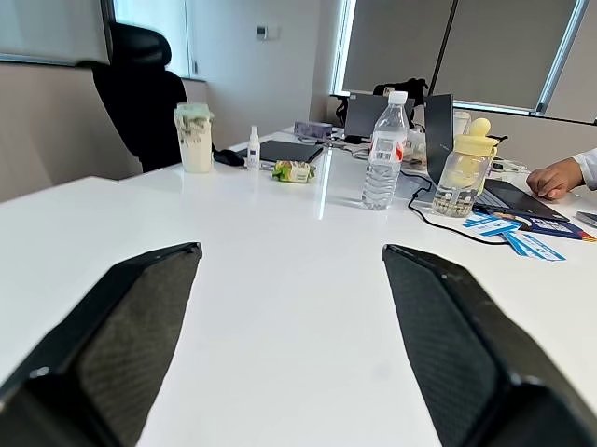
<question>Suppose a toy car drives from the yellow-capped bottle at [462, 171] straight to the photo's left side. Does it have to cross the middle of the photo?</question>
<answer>yes</answer>
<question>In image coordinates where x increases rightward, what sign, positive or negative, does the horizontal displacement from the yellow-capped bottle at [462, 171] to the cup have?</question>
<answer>negative</answer>
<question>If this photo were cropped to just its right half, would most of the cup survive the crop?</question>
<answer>no</answer>
